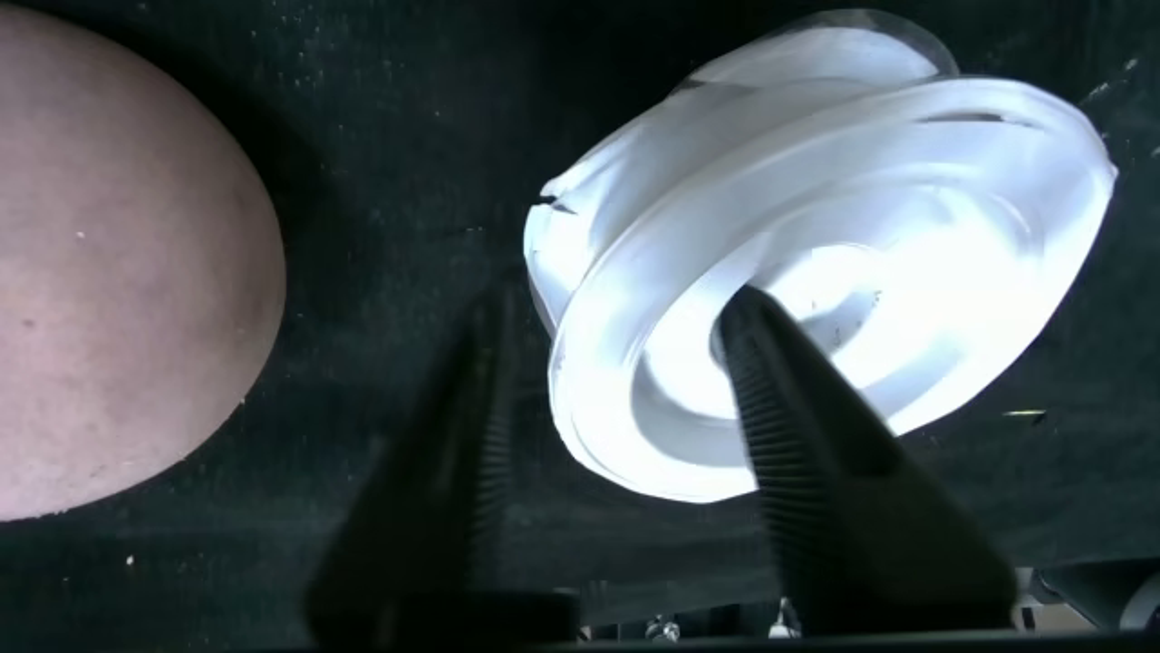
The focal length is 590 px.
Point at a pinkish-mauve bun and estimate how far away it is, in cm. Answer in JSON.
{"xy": [109, 272], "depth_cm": 6.5}
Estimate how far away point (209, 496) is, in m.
0.17
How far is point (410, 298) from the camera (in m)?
0.13
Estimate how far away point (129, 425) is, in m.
0.07
